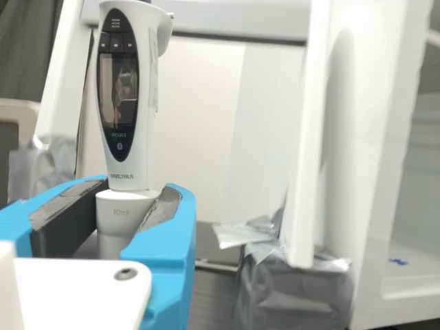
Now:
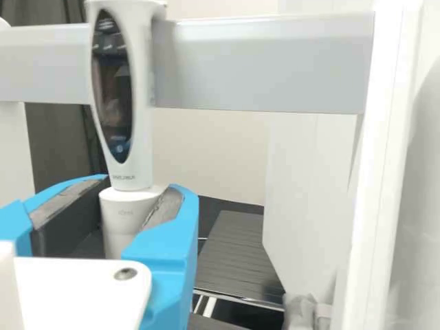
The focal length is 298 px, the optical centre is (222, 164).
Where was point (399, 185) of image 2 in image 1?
[326, 69]
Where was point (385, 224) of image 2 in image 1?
[320, 88]
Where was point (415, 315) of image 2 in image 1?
[337, 172]
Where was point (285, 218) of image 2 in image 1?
[244, 183]
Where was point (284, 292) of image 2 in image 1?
[237, 259]
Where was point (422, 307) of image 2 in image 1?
[340, 164]
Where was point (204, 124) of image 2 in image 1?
[161, 155]
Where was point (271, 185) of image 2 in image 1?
[232, 168]
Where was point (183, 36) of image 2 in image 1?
out of view
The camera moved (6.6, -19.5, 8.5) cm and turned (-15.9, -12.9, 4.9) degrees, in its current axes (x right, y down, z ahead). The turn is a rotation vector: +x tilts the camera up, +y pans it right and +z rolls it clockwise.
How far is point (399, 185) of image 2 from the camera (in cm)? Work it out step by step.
Same point in image 1: (326, 69)
Lens distortion: small
With the camera's turn undone = (326, 69) rotated by (15.9, 12.9, -4.9) degrees = (419, -69)
Shift in y = -69 − 185 = -254 px
Pixels from centre = -69 − 164 = -233 px
Depth = (focal length × move down − pixels from centre × move ahead) / shift = (298 × (-19.5) − (-233) × 8.5) / (-254) = (-5811 − (-1980.5)) / (-254) = -3830.5 / (-254) = 15.1 cm
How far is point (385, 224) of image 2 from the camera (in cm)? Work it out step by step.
Same point in image 1: (320, 88)
Lens distortion: small
With the camera's turn undone = (320, 88) rotated by (15.9, 12.9, -4.9) degrees = (409, -40)
Shift in y = -40 − 224 = -264 px
Pixels from centre = -40 − 164 = -204 px
Depth = (focal length × move down − pixels from centre × move ahead) / shift = (298 × (-19.5) − (-204) × 8.5) / (-264) = (-5811 − (-1734)) / (-264) = -4077 / (-264) = 15.4 cm
